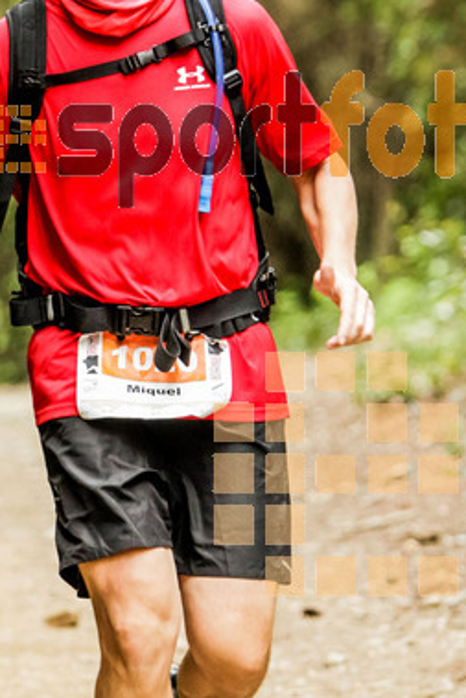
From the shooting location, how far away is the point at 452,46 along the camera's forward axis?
15348mm

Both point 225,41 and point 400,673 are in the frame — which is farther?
point 400,673

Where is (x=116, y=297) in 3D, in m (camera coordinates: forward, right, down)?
(3.78, -0.28, -0.12)

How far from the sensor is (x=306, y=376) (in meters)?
12.1

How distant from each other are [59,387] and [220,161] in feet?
2.22

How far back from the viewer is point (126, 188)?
377 cm

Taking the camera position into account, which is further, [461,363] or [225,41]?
[461,363]

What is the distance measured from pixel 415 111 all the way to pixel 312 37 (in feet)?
6.44

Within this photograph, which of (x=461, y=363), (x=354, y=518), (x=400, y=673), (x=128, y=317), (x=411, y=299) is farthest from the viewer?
(x=411, y=299)

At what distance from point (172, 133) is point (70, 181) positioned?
27 centimetres

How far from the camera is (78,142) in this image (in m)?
3.77

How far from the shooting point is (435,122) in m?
17.3

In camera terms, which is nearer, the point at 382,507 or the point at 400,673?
the point at 400,673

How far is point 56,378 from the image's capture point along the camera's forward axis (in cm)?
381

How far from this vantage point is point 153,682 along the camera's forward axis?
372 centimetres

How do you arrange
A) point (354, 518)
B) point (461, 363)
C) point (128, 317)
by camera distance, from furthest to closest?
1. point (461, 363)
2. point (354, 518)
3. point (128, 317)

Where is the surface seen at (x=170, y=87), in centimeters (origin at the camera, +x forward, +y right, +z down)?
(384, -15, -63)

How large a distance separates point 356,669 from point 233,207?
295 cm

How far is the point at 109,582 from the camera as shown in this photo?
3.69 metres

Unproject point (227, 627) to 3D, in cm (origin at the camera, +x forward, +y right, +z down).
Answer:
(388, -1, 68)

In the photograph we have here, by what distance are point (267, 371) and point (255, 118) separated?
64 cm

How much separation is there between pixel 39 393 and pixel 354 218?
948mm

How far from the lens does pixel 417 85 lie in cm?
1772
